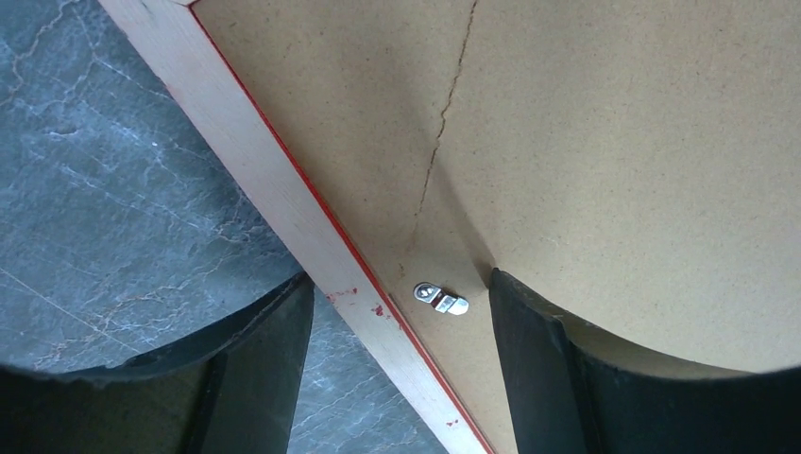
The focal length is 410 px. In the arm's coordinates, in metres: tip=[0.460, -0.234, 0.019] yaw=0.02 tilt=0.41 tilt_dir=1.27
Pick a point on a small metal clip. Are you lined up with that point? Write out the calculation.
Small metal clip: at (440, 299)
Spot straight below the gripper: (401, 279)
Gap right in the picture ≈ 0.014 m
Gap up in the picture ≈ -0.008 m
Picture right, in the arm's axes = (cos(yaw), sin(yaw)) = (cos(0.02), sin(0.02)) = (1.000, 0.020)
Picture up, in the arm's axes = (-sin(yaw), cos(yaw)) = (-0.020, 1.000)
Move = gap right * picture right + gap up * picture up = 0.014 * (1.000, 0.020) + (-0.008) * (-0.020, 1.000) = (0.014, -0.008) m
Target = tip + move = (0.460, -0.234) + (0.014, -0.008) = (0.474, -0.242) m
Distance to move = sqrt(0.014^2 + (-0.008)^2) = 0.016 m
Lined up (within 0.02 m)? 0.016 < 0.02, so yes
